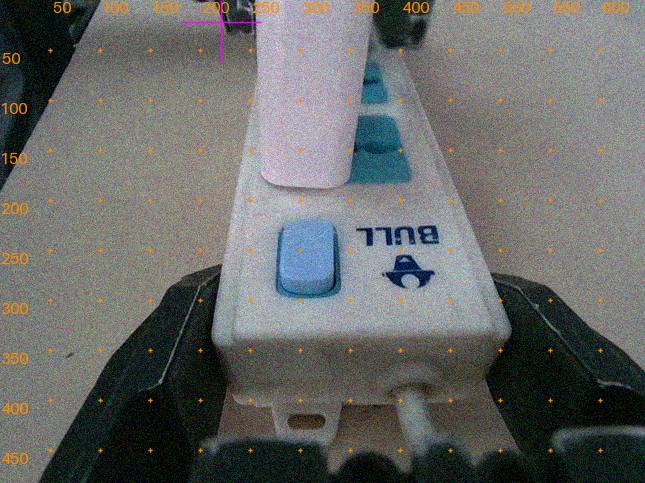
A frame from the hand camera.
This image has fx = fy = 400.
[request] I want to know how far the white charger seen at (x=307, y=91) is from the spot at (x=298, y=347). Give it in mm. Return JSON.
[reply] {"estimate_mm": 51}
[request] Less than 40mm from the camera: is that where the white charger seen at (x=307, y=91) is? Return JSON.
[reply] {"estimate": false}
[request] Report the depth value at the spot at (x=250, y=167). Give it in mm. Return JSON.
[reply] {"estimate_mm": 102}
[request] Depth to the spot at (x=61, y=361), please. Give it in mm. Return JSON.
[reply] {"estimate_mm": 102}
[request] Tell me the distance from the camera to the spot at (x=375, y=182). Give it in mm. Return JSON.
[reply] {"estimate_mm": 97}
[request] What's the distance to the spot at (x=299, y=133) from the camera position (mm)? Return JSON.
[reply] {"estimate_mm": 87}
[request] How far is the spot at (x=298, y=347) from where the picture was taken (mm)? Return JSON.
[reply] {"estimate_mm": 71}
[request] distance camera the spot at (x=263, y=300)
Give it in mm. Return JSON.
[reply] {"estimate_mm": 74}
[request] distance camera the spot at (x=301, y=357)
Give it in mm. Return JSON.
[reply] {"estimate_mm": 73}
